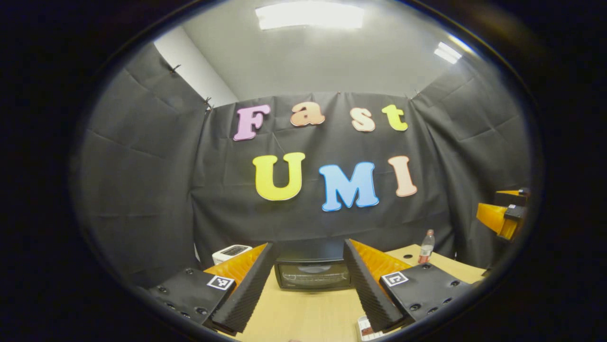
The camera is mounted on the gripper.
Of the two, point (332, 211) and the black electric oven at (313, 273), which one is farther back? It's point (332, 211).
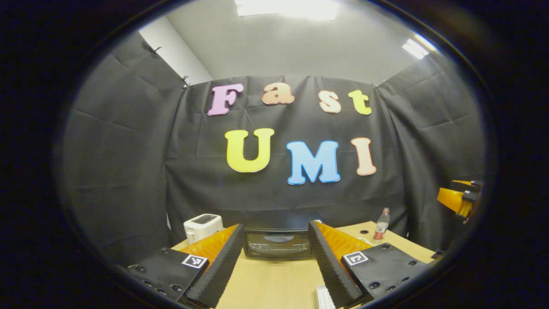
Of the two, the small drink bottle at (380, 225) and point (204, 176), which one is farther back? It's point (204, 176).
